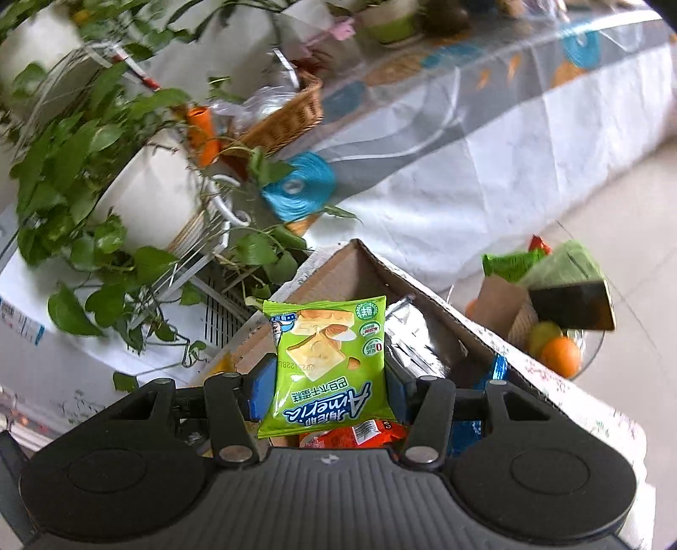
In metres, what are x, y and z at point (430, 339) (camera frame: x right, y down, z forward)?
(0.082, 0.041, 0.243)

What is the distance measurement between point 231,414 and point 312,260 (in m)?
0.412

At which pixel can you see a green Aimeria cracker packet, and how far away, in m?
(328, 363), 0.130 m

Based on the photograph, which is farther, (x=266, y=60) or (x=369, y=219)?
(x=266, y=60)

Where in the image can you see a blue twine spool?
(298,193)

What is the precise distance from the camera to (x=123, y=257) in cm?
32.7

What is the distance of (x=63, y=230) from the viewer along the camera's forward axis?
0.249m

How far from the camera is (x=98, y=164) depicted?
0.285 metres

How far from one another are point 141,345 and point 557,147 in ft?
2.654

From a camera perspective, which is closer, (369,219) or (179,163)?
(179,163)

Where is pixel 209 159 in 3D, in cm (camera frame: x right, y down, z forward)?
(-17.9, -19.3, 42.0)

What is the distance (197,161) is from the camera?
39.5cm

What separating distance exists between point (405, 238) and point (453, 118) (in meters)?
0.212

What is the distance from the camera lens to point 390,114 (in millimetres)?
355

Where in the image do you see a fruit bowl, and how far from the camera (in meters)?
(554, 346), 0.315 meters

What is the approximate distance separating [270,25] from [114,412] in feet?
2.318

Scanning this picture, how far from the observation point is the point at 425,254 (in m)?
0.530

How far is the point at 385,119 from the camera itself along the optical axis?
35.9cm

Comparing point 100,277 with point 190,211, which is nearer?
point 100,277

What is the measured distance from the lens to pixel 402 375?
0.347 feet
